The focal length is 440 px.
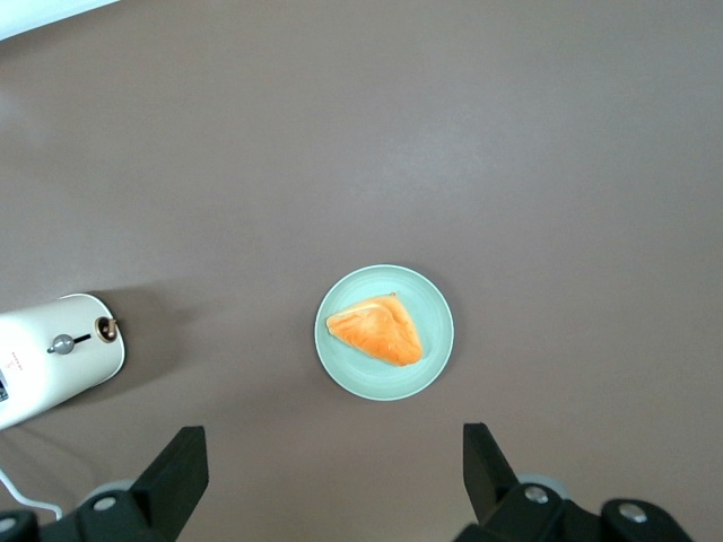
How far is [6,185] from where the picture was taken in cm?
63.9

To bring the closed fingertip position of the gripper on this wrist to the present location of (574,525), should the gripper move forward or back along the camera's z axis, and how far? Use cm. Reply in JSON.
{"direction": "back", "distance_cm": 6.4}

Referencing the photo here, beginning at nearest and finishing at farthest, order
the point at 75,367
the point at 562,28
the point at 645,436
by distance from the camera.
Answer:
the point at 75,367, the point at 562,28, the point at 645,436

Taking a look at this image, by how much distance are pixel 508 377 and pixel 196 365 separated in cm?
47.2

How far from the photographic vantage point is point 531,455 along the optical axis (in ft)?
2.164

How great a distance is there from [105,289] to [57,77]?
31.5 cm

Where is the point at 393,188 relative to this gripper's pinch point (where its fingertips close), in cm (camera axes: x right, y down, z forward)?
(4.9, -17.4, 47.2)

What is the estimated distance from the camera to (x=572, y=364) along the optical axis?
0.645m

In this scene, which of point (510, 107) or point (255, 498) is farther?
point (255, 498)

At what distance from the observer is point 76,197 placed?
0.638 m

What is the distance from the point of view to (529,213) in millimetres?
626

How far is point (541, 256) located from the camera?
0.632 metres

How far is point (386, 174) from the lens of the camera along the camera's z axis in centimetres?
62.6

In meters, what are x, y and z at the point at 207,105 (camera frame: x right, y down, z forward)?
(-0.229, -0.239, 0.622)

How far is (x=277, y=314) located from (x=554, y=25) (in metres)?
0.569

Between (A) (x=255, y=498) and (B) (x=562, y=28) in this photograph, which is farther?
(A) (x=255, y=498)

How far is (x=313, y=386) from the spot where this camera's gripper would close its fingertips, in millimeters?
521

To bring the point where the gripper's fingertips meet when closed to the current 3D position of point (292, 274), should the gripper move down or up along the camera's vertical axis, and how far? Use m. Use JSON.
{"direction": "up", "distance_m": 0.049}

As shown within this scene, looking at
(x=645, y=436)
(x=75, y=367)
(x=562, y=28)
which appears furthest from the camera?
(x=645, y=436)

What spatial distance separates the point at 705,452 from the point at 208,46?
949mm

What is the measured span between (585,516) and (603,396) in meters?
0.647

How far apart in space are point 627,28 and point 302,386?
2.269 ft

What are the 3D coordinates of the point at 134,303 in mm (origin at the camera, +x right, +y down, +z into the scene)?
(-348, 47, 650)

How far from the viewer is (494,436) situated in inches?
25.89

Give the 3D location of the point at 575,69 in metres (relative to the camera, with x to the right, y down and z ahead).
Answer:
(0.294, -0.285, 0.607)

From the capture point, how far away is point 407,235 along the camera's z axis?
0.633 m
